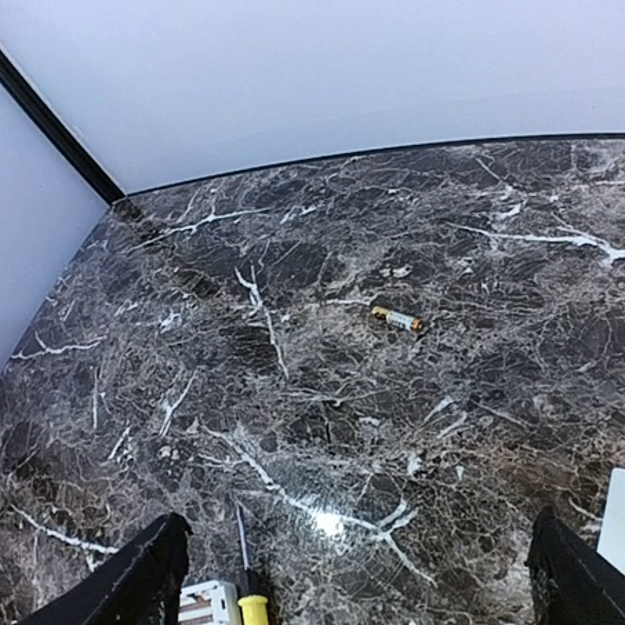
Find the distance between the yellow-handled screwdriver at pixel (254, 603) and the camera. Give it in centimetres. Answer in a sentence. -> From where the picture was taken, the yellow-handled screwdriver at pixel (254, 603) is about 25.2 cm away.
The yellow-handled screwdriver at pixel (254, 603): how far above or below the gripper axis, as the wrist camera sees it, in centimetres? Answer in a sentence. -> In the tool frame, the up-or-down offset from the tool line to the yellow-handled screwdriver at pixel (254, 603) is 18.8 cm down.
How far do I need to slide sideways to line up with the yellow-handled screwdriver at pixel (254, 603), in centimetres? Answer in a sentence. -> The arm's lateral step to align the jaws with the yellow-handled screwdriver at pixel (254, 603) is 6.5 cm left.
